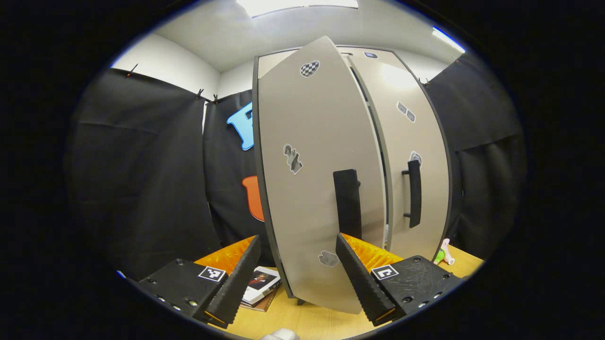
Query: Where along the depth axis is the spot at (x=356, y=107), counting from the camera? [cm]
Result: 18.8 cm.
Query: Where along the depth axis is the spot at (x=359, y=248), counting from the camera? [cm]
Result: 10.7 cm.
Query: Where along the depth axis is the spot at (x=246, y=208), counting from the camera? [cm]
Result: 78.9 cm.
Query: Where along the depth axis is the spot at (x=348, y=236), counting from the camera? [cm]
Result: 13.3 cm.
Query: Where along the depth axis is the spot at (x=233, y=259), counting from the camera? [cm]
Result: 8.7 cm.
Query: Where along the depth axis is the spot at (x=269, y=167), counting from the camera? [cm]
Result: 30.3 cm.
